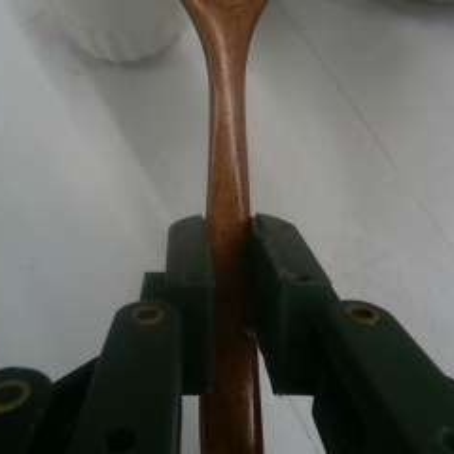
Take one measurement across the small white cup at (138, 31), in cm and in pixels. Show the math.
Real size ≈ 5.2 cm
Edges: (67, 31), (178, 31)
Size in pixels = 178 - 67 = 111 px
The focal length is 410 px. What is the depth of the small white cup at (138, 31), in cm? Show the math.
Depth = focal length · real size / size in pixels = 410 · 5.2 / 111 = 19.2 cm
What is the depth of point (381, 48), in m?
0.199
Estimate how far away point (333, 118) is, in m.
0.192
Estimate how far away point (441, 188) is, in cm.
18.2
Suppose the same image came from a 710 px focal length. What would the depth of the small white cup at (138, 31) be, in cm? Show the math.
Depth = focal length · real size / size in pixels = 710 · 5.2 / 111 = 33.3 cm
